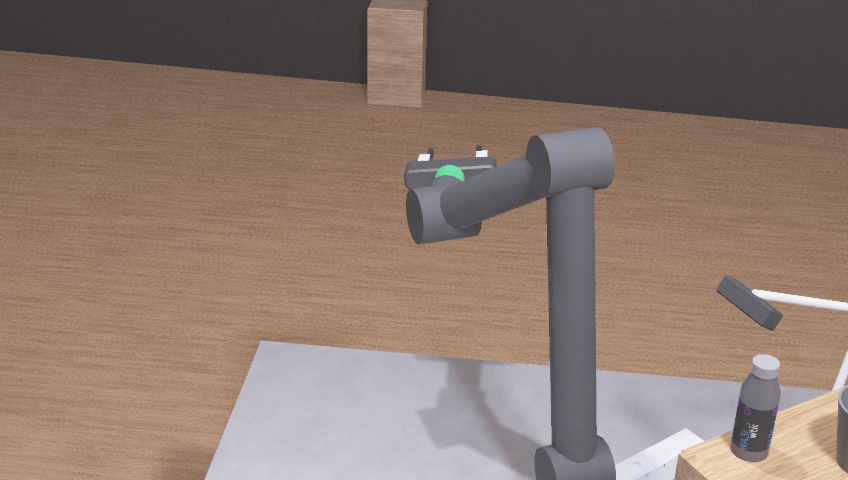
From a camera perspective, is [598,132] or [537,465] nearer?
[598,132]

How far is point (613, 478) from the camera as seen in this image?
173.4 cm

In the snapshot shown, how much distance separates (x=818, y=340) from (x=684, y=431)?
165.5 cm

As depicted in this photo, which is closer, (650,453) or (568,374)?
(568,374)

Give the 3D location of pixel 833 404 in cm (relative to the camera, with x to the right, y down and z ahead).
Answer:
(50.6, 20.3, 156.2)

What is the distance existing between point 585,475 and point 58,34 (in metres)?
3.86

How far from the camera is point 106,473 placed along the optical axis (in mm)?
2899

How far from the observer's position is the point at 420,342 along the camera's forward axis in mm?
3381

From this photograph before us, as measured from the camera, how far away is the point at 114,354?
3.30 m

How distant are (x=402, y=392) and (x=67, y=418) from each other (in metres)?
1.32

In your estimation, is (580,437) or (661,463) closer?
(580,437)

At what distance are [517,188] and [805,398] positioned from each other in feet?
2.39

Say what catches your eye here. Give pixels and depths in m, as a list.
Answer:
- bottle (757, 410): 1.426 m

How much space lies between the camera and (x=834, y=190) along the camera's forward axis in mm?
4196

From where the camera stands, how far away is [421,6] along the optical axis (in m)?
4.54

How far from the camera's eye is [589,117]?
15.276 ft

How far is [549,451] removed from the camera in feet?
5.67

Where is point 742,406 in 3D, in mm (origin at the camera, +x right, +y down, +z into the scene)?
(363, 190, 1439)
